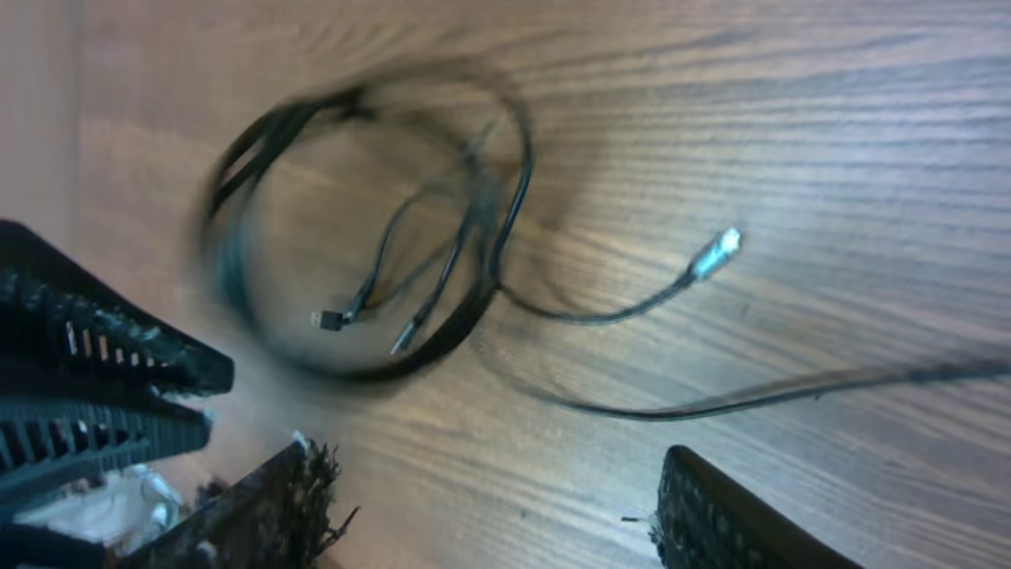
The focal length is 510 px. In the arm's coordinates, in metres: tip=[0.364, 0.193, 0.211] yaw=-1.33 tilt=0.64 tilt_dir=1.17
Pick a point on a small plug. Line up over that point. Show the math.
Small plug: pixel (721, 250)
Going straight down, the gripper lands at: (707, 323)
Offset right in the picture ≈ 0.006 m
Offset up in the picture ≈ 0.041 m
Picture right, in the arm's axes = (cos(yaw), sin(yaw)) = (cos(-1.33), sin(-1.33)) = (0.238, -0.971)
Picture up, in the arm's axes = (-sin(yaw), cos(yaw)) = (0.971, 0.238)
Move = offset right · picture right + offset up · picture up = 0.006 · (0.238, -0.971) + 0.041 · (0.971, 0.238) = (0.041, 0.004) m
Target = tip + move = (0.364, 0.193) + (0.041, 0.004) = (0.405, 0.197) m
Distance to move = √(0.041² + 0.004²) = 0.041 m
Already lined up (within 0.02 m)? 0.041 ≥ 0.02, so no
